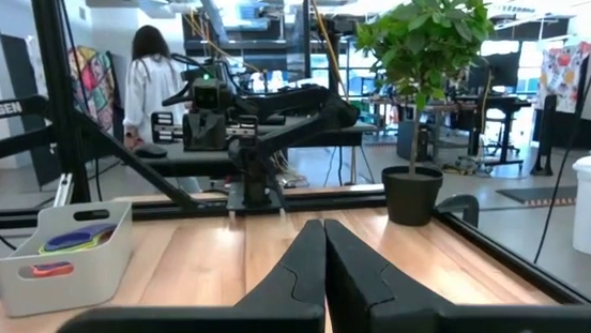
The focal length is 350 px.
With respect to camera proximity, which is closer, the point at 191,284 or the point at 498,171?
the point at 191,284

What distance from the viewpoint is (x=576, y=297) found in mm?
411

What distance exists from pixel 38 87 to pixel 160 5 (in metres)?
2.234

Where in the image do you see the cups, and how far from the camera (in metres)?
(73, 239), 0.469 metres

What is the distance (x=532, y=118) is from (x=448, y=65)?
514.4cm

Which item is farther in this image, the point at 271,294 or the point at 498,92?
the point at 498,92

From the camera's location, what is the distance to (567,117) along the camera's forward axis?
15.739 ft

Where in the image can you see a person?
[149, 77]

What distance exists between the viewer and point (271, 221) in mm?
718

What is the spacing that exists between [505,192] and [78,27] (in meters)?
6.123

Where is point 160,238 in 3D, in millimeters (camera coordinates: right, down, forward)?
(-251, 133, 635)

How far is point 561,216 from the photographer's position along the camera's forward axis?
2.931 metres

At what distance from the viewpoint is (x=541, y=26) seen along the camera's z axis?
4812mm

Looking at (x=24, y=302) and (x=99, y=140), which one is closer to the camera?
(x=24, y=302)

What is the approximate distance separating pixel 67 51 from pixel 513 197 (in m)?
3.841

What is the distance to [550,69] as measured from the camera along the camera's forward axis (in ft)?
15.659

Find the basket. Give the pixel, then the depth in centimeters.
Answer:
[60,259], 40.4 centimeters

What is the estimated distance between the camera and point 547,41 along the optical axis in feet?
15.836

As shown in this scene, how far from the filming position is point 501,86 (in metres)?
4.287

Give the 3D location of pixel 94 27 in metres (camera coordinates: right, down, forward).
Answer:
(-3.084, -2.135, 5.300)
